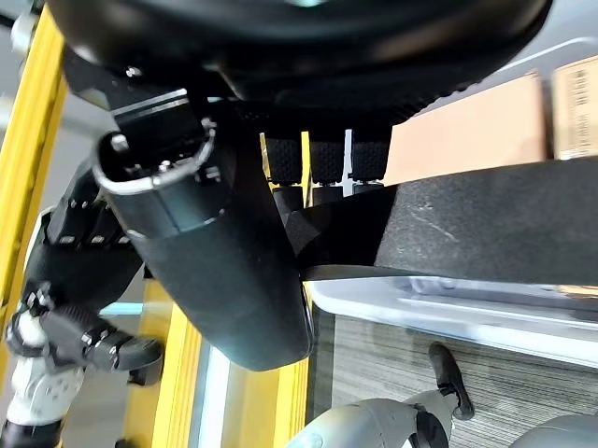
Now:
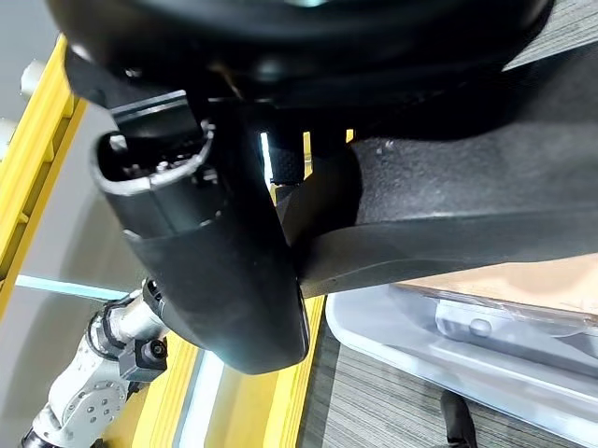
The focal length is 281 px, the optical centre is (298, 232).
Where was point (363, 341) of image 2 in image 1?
[338, 304]
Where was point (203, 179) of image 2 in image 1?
on the gripper
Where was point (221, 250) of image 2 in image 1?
on the gripper
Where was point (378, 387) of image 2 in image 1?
[375, 353]
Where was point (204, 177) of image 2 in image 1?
on the gripper
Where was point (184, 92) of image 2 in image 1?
on the gripper
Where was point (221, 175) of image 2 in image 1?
on the gripper
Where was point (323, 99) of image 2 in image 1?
on the gripper
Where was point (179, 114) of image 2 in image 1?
on the gripper
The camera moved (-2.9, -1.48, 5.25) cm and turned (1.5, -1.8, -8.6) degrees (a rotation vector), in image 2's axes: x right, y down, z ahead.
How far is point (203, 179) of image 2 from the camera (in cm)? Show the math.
In image 1: it moves with the camera, so can't triangulate
Depth by eye ≈ 5.6 cm
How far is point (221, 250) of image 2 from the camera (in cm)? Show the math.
In image 1: it moves with the camera, so can't triangulate
Depth by eye ≈ 6.6 cm
